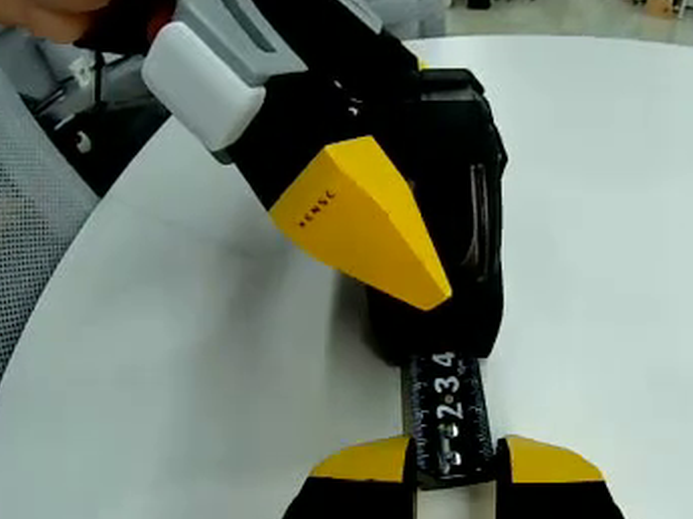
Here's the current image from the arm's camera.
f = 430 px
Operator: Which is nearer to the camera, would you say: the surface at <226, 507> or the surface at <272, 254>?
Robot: It's the surface at <226, 507>.
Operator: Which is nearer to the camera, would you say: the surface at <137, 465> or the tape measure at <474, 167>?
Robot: It's the tape measure at <474, 167>.
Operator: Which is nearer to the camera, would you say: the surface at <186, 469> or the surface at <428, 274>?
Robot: It's the surface at <428, 274>.
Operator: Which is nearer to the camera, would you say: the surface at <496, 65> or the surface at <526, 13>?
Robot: It's the surface at <496, 65>.
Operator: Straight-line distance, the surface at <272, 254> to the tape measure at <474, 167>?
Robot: Straight line: 13 centimetres.
